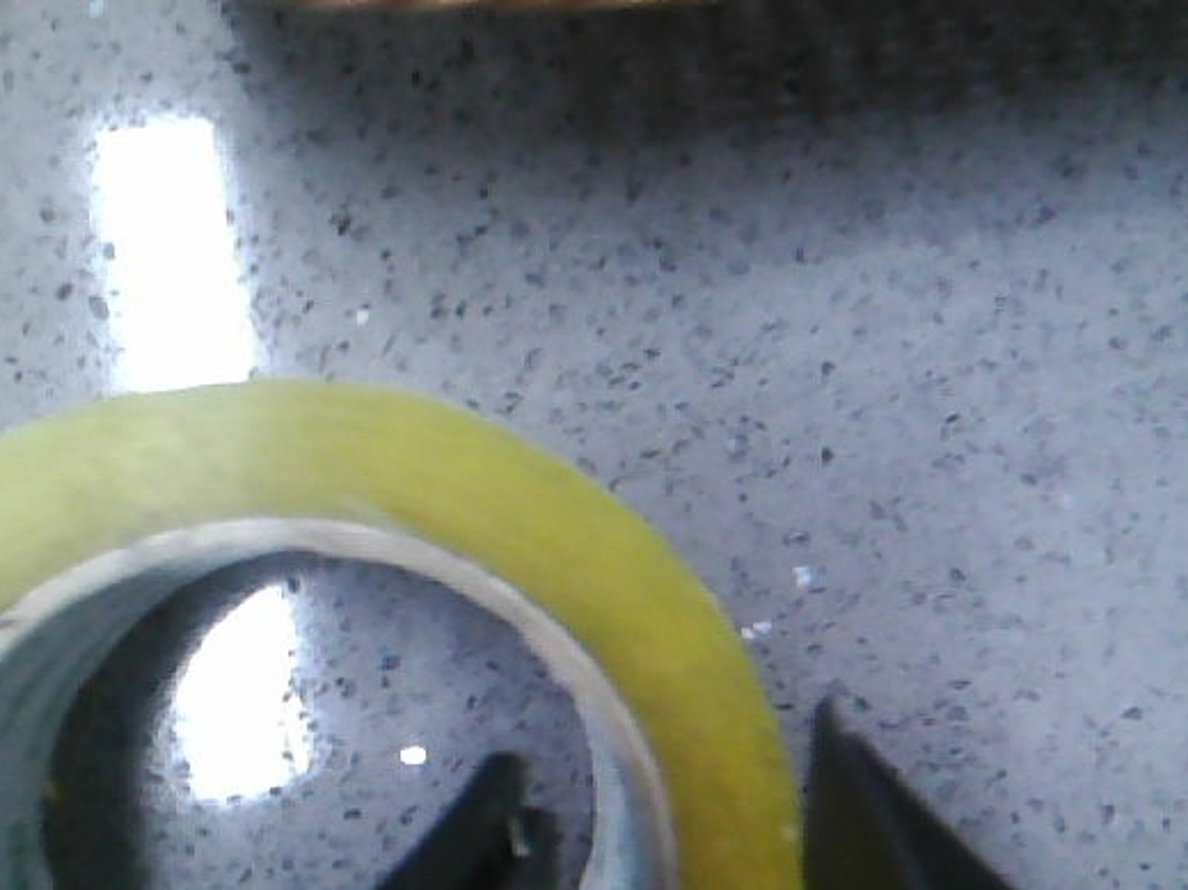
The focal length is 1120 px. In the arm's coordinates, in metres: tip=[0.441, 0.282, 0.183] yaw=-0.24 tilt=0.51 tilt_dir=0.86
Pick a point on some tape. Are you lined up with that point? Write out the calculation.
Tape: at (69, 525)
Going straight down, the gripper lands at: (667, 821)
Offset right in the picture ≈ -0.060 m
Offset up in the picture ≈ 0.033 m
Picture right, in the arm's axes = (cos(yaw), sin(yaw)) = (cos(-0.24), sin(-0.24)) = (0.971, -0.238)
Picture up, in the arm's axes = (-sin(yaw), cos(yaw)) = (0.238, 0.971)
Move = offset right × picture right + offset up × picture up = -0.060 × (0.971, -0.238) + 0.033 × (0.238, 0.971) = (-0.050, 0.046) m
Target = tip + move = (0.441, 0.282) + (-0.050, 0.046) = (0.391, 0.328) m
Distance to move = √((-0.050)² + 0.046²) = 0.068 m
Lined up (within 0.02 m)? 0.068 ≥ 0.02, so no
